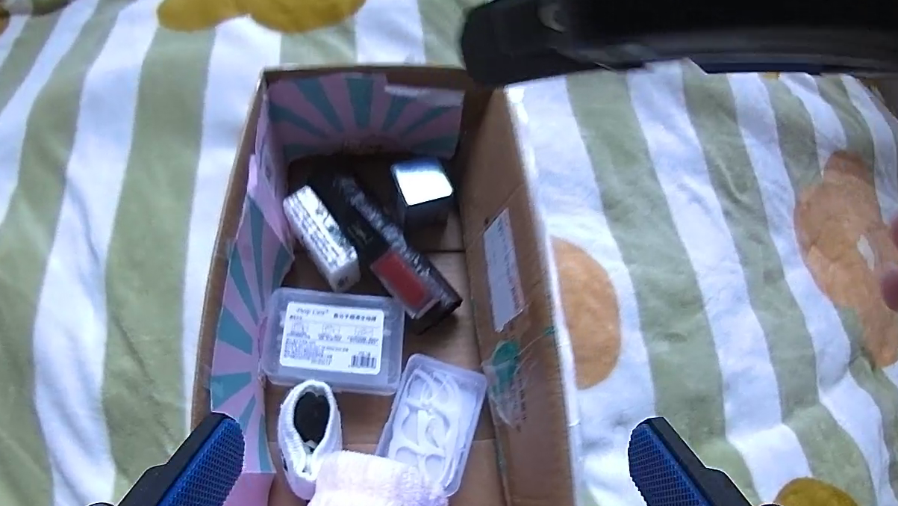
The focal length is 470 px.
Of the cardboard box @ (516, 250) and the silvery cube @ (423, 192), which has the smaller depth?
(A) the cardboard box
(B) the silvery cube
A
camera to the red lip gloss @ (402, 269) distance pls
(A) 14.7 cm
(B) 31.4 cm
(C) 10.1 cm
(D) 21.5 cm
B
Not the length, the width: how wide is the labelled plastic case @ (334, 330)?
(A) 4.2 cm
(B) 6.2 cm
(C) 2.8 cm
B
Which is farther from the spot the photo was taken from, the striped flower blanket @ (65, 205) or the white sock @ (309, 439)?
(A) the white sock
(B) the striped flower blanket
B
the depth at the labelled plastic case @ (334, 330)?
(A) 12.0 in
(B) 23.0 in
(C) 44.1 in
A
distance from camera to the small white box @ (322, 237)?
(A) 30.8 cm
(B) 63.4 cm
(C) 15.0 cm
A
